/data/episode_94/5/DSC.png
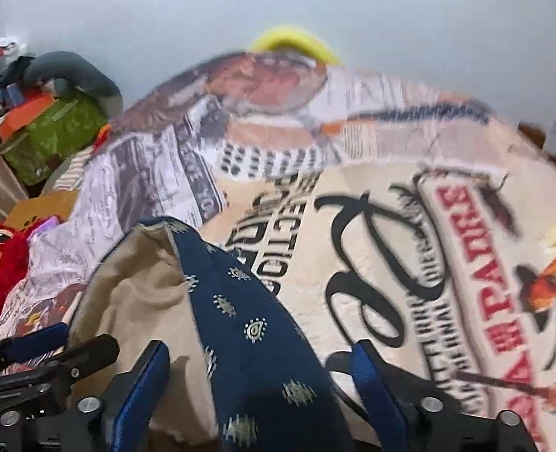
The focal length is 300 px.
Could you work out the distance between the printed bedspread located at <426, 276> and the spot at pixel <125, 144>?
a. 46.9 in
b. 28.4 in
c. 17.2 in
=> c. 17.2 in
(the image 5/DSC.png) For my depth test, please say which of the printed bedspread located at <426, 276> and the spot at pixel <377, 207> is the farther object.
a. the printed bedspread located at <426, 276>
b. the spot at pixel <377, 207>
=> b. the spot at pixel <377, 207>
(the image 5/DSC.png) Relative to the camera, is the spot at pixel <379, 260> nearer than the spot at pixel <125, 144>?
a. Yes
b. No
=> a. Yes
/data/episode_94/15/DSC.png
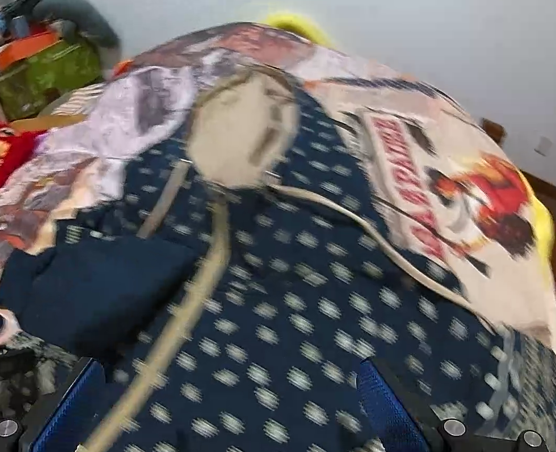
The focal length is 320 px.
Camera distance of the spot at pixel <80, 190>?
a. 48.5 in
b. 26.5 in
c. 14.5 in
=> c. 14.5 in
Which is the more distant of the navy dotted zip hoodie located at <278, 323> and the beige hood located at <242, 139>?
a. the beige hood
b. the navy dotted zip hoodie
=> a. the beige hood
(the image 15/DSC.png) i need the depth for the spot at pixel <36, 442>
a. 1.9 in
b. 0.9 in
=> a. 1.9 in
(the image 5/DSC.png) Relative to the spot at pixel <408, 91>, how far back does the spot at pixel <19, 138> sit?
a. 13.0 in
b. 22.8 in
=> b. 22.8 in
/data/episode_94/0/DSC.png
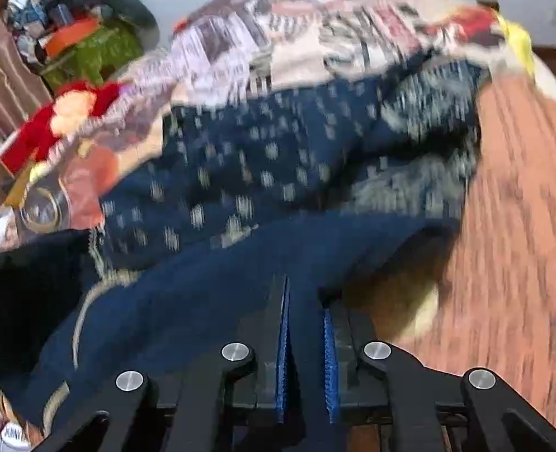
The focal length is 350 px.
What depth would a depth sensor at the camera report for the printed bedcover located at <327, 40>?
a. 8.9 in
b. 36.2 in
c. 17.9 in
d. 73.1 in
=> c. 17.9 in
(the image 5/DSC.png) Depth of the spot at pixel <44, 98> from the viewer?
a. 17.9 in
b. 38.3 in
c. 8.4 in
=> b. 38.3 in
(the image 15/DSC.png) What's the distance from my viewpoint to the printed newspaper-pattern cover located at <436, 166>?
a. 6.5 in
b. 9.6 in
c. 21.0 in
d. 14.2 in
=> d. 14.2 in
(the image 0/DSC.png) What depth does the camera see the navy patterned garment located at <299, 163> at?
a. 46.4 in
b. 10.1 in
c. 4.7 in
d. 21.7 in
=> b. 10.1 in
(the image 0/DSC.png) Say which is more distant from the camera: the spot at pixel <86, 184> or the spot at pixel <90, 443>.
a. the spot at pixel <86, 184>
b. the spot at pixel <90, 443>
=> a. the spot at pixel <86, 184>
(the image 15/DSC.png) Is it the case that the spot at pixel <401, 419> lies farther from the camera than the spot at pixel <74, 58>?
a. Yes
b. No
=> b. No
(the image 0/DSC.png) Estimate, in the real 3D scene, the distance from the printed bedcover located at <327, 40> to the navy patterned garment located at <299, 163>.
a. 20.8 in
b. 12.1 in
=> b. 12.1 in
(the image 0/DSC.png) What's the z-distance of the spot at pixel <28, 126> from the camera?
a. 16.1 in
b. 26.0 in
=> b. 26.0 in
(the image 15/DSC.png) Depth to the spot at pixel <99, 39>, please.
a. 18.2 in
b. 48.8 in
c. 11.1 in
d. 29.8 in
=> b. 48.8 in
